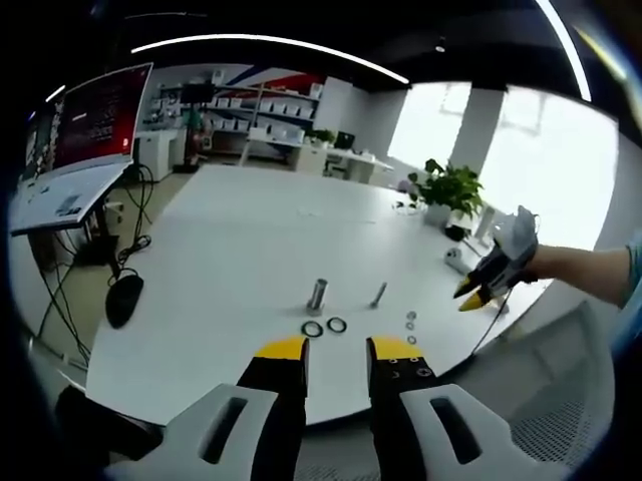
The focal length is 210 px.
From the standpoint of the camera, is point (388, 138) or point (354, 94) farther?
point (354, 94)

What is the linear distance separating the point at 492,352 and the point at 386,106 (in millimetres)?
5369

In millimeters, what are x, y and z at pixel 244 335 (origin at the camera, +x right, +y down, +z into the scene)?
(-136, 139, 278)

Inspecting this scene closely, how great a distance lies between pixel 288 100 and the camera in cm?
450.8

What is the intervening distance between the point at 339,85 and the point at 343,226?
5701mm

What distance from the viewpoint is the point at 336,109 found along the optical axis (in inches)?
192.13

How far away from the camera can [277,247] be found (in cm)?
49.9

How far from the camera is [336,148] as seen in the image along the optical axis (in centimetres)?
373.7

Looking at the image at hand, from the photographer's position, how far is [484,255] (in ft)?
2.900

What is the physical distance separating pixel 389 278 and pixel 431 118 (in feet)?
12.467

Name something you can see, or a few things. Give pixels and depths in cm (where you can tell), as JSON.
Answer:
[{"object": "white table", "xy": [231, 251], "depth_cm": 43.6}, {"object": "potted plant", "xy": [446, 184], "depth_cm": 91.2}, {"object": "thinner stud", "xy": [380, 294], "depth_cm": 39.7}, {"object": "thick threaded stud", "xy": [318, 296], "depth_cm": 34.2}, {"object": "monitor desk", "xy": [69, 189]}]

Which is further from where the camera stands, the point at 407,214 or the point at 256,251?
the point at 407,214

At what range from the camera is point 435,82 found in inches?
110.88

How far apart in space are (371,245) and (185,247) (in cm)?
51.4

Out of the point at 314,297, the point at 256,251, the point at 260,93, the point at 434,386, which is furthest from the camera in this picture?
the point at 260,93

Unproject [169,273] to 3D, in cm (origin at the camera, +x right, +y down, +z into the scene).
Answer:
(-32.3, 5.8, 31.9)

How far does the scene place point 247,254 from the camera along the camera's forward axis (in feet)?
1.459

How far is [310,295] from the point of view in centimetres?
39.4
